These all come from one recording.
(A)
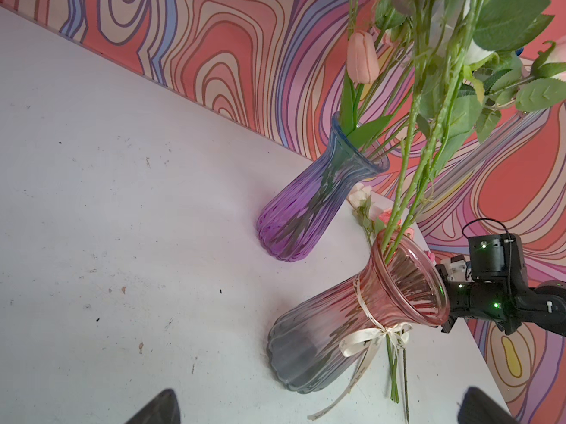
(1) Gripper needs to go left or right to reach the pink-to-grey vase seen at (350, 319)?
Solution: Right.
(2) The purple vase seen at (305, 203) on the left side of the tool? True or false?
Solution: True.
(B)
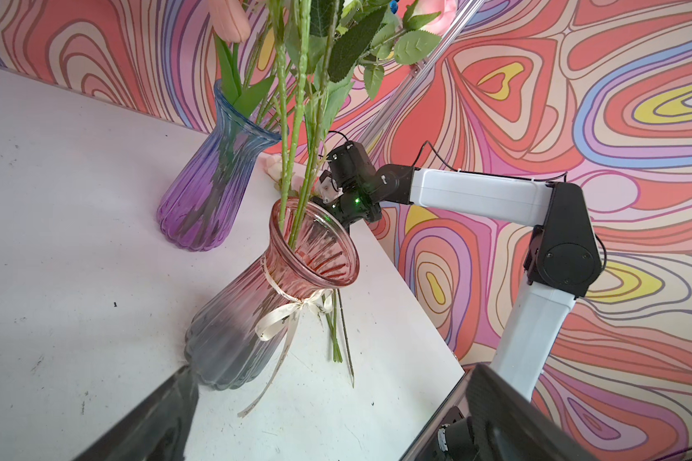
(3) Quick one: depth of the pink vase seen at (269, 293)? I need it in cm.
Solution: Roughly 25.6 centimetres.
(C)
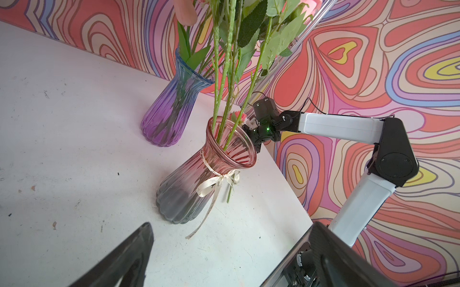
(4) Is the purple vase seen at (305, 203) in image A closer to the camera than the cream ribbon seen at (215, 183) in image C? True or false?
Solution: False.
